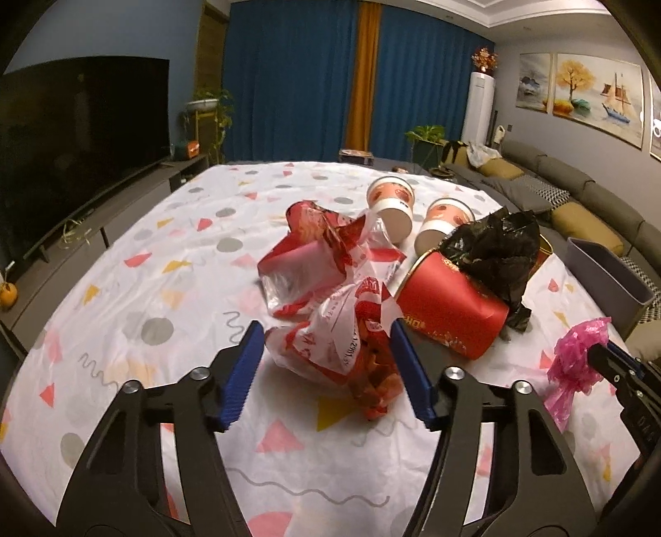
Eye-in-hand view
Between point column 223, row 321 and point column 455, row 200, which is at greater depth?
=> Checking point column 223, row 321 against point column 455, row 200, the farther from the camera turns out to be point column 455, row 200.
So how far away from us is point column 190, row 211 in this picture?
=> The camera is separated from point column 190, row 211 by 0.345 metres.
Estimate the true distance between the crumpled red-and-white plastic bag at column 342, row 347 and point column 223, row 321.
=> A straight line from the crumpled red-and-white plastic bag at column 342, row 347 to point column 223, row 321 would be 0.117 metres long.
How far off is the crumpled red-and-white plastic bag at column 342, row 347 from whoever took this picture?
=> From where the picture was taken, the crumpled red-and-white plastic bag at column 342, row 347 is about 0.113 metres away.
